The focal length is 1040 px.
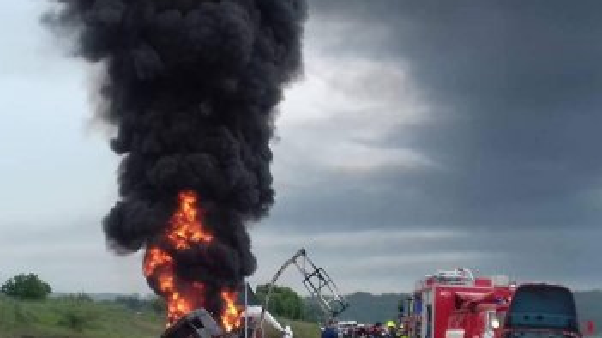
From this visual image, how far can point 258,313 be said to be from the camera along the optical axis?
37.8 meters

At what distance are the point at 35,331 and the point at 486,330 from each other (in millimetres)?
36174

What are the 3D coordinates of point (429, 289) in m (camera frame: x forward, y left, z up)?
(28.99, -3.53, -3.29)

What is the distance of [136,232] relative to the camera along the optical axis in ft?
114

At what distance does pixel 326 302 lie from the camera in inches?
1281

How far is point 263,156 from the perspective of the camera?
38249 mm

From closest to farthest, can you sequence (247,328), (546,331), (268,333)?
1. (546,331)
2. (247,328)
3. (268,333)

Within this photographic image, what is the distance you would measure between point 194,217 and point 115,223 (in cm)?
277

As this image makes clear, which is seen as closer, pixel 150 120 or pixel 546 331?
pixel 546 331

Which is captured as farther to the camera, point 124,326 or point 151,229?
point 124,326

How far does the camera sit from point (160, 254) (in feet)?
114

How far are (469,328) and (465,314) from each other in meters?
0.55

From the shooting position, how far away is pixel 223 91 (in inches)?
1437

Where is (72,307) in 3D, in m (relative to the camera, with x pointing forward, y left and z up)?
(71.97, 15.72, -9.55)

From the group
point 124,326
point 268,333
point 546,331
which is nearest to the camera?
point 546,331

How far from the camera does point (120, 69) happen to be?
36194 mm

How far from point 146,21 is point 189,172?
5385 millimetres

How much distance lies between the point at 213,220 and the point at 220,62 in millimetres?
5401

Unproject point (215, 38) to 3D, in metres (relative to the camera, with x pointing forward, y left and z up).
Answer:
(34.92, 2.89, 4.39)

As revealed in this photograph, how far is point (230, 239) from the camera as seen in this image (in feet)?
118

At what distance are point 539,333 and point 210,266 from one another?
595 inches

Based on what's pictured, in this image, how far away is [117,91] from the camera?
36.7 meters

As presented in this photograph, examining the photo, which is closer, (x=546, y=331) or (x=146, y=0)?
(x=546, y=331)
